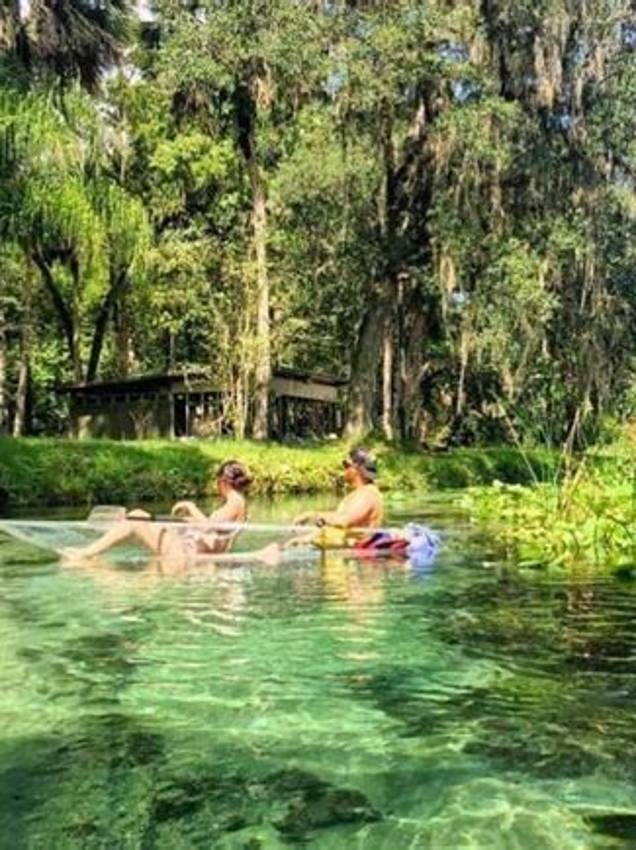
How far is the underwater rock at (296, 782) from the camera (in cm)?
466.8
